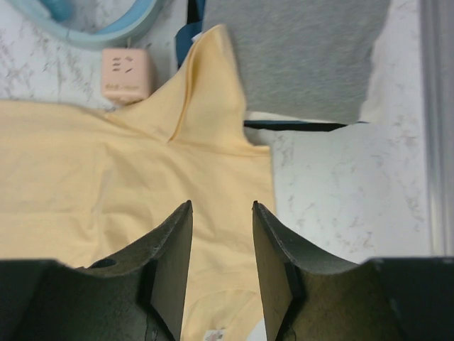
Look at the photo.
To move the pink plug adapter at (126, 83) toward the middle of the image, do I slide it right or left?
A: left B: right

B: right

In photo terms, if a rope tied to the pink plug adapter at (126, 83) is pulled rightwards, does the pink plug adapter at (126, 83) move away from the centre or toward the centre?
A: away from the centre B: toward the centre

B: toward the centre

